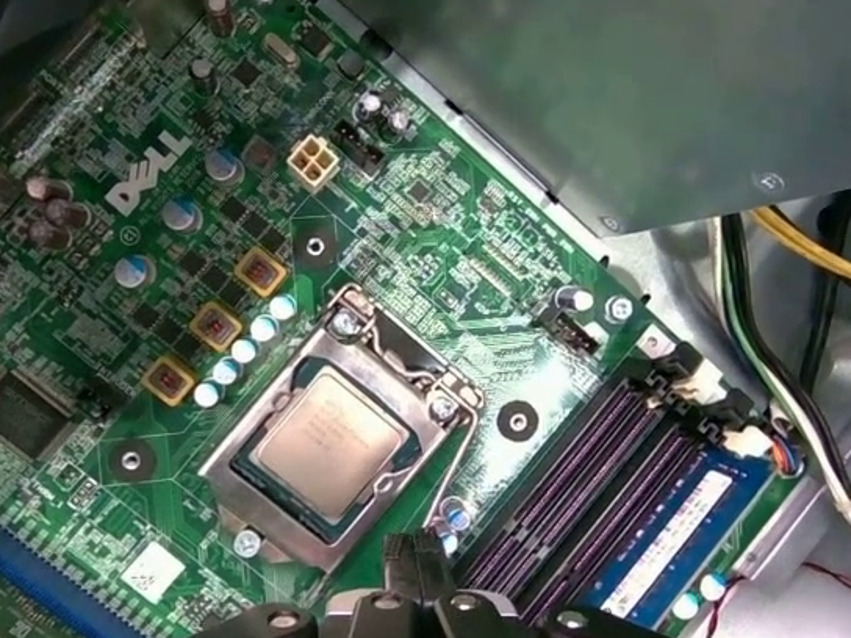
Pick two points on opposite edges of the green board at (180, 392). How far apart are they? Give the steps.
Actual span ≈ 15.9 cm
Endpoints: (39, 552), (429, 111)
Span in pixels = √((429 − 39)² + (552 − 111)²) = 589 px
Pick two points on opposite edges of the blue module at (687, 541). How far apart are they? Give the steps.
Actual span ≈ 1.9 cm
Endpoints: (652, 514), (709, 558)
Span in pixels = √((709 − 652)² + (558 − 514)²) = 72 px
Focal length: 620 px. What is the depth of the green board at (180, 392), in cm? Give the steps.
Depth = focal length × actual span ÷ span in pixels = 620 × 15.9 ÷ 589 = 16.7 cm
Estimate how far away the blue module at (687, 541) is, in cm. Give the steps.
Depth = focal length × actual span ÷ span in pixels = 620 × 1.9 ÷ 72 = 16.4 cm
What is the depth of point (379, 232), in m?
0.171
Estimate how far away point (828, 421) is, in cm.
19.9
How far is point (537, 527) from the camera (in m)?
0.171
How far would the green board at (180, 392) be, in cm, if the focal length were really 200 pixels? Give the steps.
Depth = focal length × actual span ÷ span in pixels = 200 × 15.9 ÷ 589 = 5.4 cm
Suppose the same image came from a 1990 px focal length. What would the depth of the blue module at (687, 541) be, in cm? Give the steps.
Depth = focal length × actual span ÷ span in pixels = 1990 × 1.9 ÷ 72 = 52.5 cm
